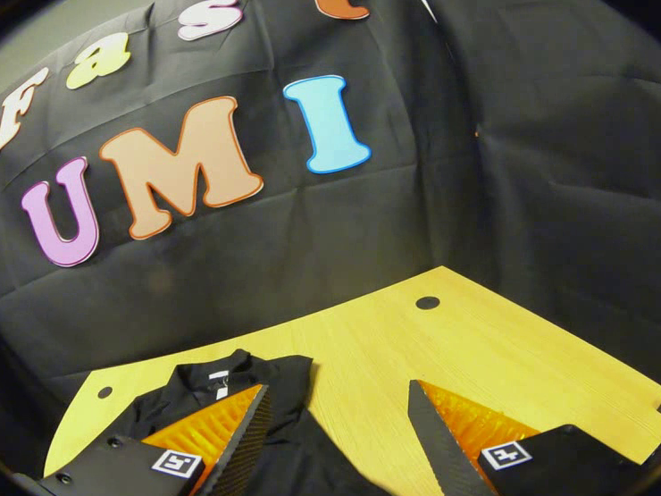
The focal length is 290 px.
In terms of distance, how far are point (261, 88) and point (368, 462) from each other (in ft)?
2.785

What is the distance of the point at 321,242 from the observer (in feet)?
2.387

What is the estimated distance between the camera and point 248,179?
2.153 ft

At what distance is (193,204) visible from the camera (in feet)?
2.071

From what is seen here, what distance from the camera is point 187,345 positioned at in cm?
67.9

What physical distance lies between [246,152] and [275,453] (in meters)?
0.673

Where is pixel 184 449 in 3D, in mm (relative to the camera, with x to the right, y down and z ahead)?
(-52, 77, 69)

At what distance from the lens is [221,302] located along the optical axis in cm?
68.7

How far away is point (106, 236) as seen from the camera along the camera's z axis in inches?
22.88

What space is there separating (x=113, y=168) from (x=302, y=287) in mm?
604

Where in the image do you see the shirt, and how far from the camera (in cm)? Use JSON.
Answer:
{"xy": [307, 490], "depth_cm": 22.2}

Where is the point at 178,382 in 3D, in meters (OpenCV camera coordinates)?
(-0.303, 0.290, 0.465)

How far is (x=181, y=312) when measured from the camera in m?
0.663

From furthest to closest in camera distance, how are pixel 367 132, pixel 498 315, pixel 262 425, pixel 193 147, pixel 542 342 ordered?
pixel 367 132 > pixel 193 147 > pixel 498 315 > pixel 542 342 > pixel 262 425

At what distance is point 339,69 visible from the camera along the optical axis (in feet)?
2.149

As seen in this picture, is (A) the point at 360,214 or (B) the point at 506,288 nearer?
(A) the point at 360,214

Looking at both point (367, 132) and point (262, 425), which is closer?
point (262, 425)

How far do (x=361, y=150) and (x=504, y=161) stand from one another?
479 millimetres
